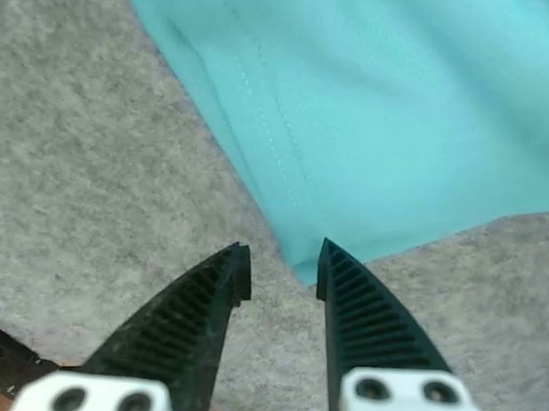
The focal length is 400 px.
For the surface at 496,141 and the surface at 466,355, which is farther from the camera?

surface at 466,355

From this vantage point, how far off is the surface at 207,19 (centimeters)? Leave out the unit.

10.7

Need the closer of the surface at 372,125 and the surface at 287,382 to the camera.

surface at 372,125

